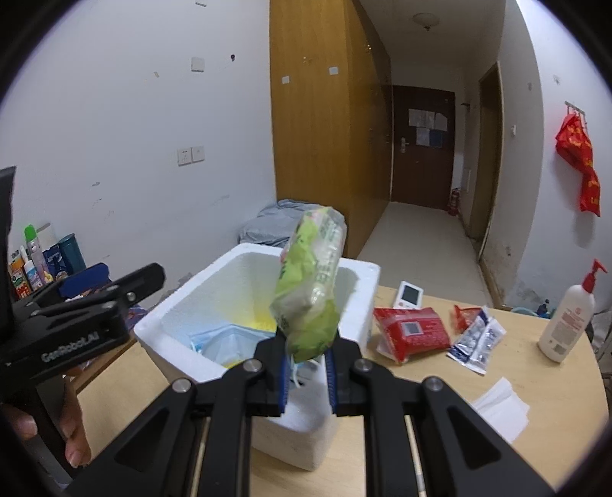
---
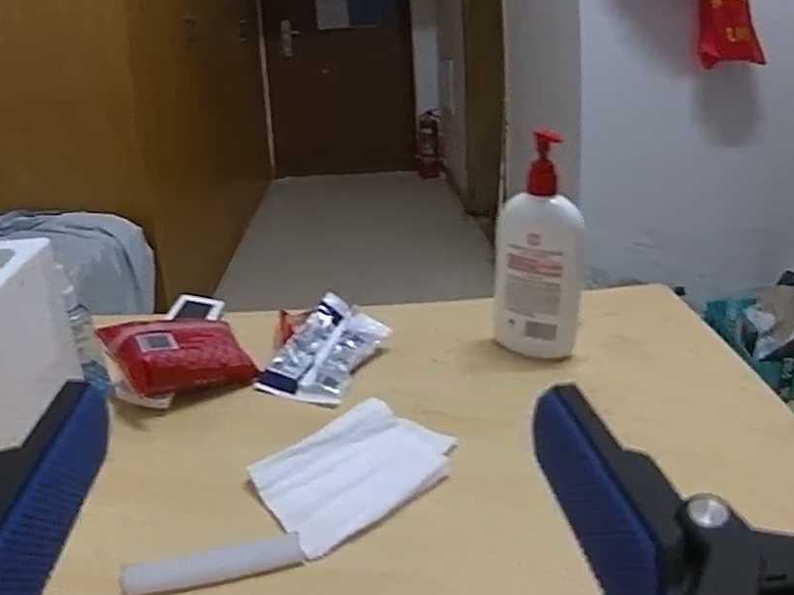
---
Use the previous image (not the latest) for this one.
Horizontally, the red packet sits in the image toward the right.
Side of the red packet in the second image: left.
